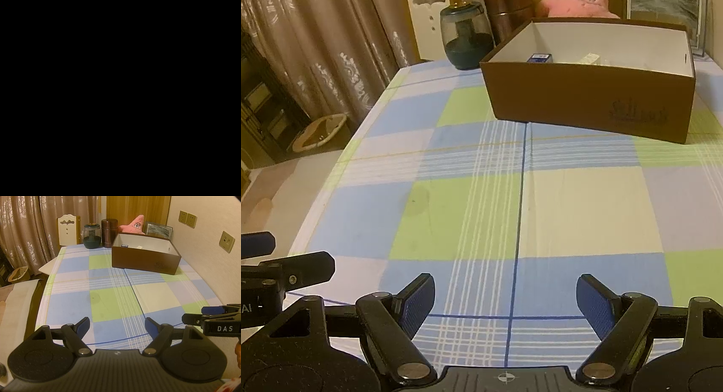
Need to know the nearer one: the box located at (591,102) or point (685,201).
point (685,201)
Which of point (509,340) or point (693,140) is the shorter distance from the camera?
point (509,340)
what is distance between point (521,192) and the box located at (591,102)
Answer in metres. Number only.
0.180
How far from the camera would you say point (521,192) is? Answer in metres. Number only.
0.438
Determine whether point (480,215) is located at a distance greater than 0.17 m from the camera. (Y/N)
Y
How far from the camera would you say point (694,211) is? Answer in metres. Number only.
0.336
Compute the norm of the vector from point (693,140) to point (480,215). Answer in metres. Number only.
0.355
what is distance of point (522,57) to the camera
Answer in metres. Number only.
0.615
